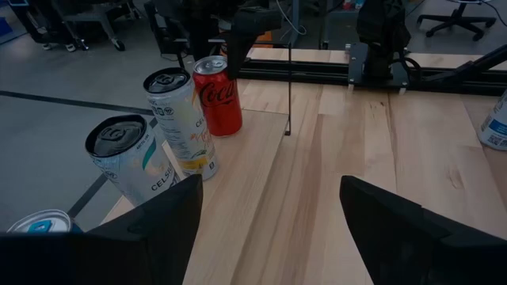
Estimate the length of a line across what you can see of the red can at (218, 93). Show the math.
Actual size ≈ 12.6 cm
Edge pixels: (206, 57), (232, 133)
Apparent size = √((232 − 206)² + (133 − 57)²) = 80 px
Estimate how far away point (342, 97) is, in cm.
56.9
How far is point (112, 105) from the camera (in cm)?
234.3
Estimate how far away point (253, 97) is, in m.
0.61
